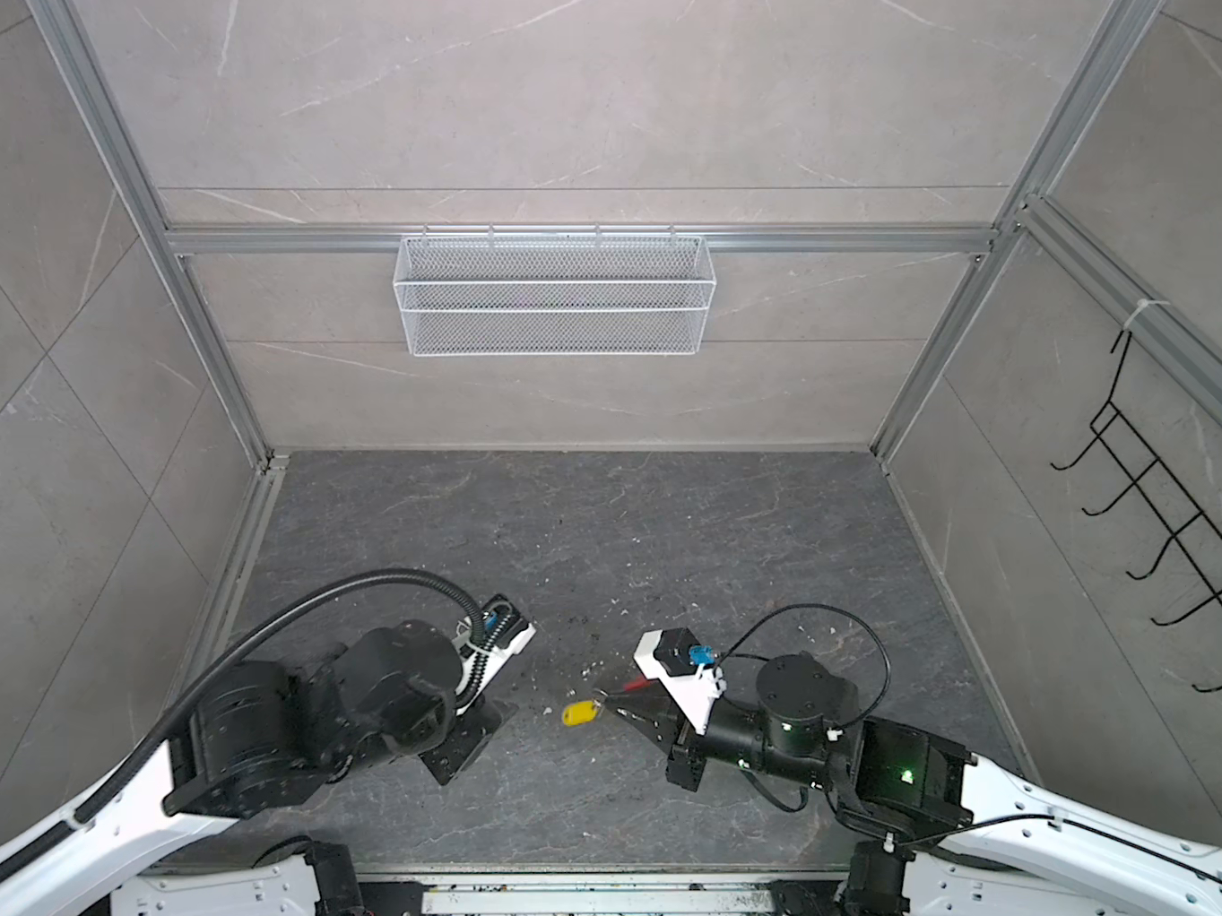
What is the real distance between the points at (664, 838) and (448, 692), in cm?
53.2
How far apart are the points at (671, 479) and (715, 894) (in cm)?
66.0
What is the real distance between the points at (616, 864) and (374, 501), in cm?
69.0
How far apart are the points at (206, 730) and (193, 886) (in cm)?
26.5
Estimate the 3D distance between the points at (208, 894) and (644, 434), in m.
0.957
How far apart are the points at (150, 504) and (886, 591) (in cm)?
112.2
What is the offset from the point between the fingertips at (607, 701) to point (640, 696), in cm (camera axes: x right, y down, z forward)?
2.8, -1.4, -3.3
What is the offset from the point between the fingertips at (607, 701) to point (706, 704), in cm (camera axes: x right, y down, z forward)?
8.2, -1.7, -6.5
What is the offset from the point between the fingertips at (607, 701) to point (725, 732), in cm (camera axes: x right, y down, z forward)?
9.4, 0.2, -8.3
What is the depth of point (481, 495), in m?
1.167
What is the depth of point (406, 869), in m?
0.801
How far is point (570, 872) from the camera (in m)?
0.793
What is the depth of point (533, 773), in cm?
85.7
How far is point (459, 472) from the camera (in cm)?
120.0
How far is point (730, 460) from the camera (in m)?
1.219
